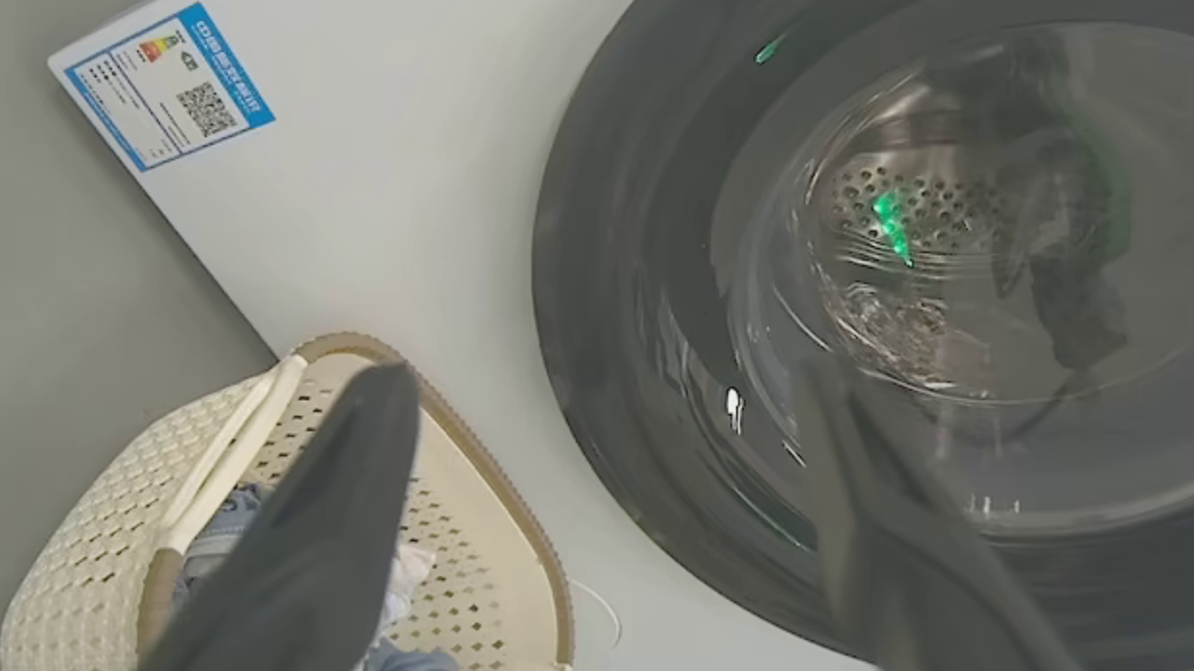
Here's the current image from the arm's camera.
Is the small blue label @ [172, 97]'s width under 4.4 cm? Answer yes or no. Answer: No.
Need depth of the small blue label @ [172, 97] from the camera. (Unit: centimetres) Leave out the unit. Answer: 47.7
